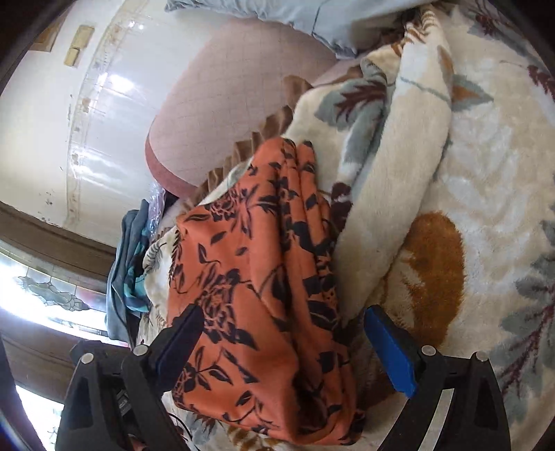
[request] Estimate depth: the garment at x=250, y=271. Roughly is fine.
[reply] I'd say 15 centimeters.
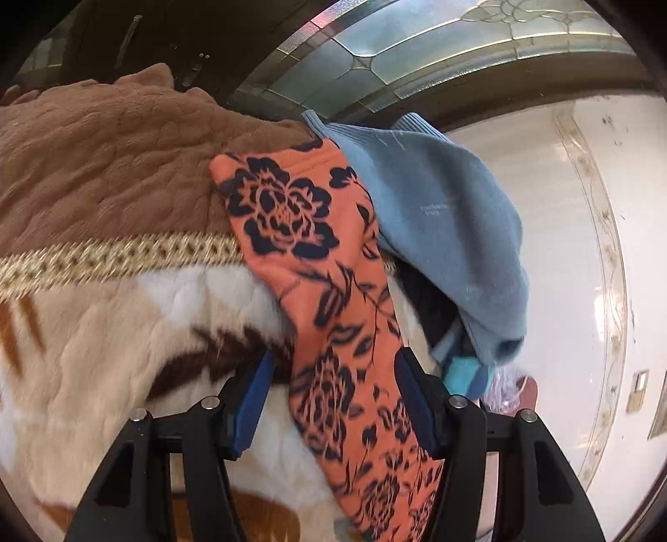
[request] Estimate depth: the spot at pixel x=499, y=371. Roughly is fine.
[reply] I'd say 52 centimeters.
